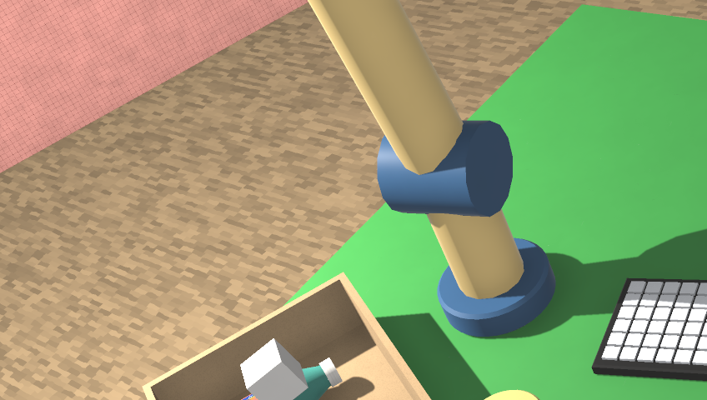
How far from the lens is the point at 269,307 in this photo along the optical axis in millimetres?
3340

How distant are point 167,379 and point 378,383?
0.238 meters

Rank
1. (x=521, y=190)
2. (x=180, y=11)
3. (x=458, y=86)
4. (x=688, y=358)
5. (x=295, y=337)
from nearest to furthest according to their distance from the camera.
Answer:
1. (x=688, y=358)
2. (x=295, y=337)
3. (x=521, y=190)
4. (x=458, y=86)
5. (x=180, y=11)

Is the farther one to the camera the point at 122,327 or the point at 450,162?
the point at 122,327

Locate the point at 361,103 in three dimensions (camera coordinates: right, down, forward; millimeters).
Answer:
(22, -261, 3887)

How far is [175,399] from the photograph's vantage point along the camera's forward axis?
1619 millimetres

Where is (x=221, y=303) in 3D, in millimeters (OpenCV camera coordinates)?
(-316, 248, 3423)

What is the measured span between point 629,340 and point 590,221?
22.8 cm

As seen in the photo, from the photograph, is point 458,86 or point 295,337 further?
point 458,86

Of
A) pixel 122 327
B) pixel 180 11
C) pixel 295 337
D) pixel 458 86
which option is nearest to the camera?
pixel 295 337

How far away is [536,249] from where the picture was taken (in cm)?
159.8

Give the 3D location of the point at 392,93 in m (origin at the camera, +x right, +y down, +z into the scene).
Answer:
(0.038, -0.103, 1.388)

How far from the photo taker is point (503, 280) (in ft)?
5.094

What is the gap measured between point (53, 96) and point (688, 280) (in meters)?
3.097

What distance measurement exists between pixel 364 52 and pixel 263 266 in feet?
7.078

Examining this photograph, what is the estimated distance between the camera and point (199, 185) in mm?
3873

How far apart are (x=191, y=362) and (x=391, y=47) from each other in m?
0.465

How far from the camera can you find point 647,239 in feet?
5.235

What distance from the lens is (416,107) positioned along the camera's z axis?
4.605 ft

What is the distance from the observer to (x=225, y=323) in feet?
11.012

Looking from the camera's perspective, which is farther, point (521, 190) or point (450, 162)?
point (521, 190)

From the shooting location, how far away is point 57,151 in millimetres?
4325

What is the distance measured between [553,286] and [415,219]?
26.0cm
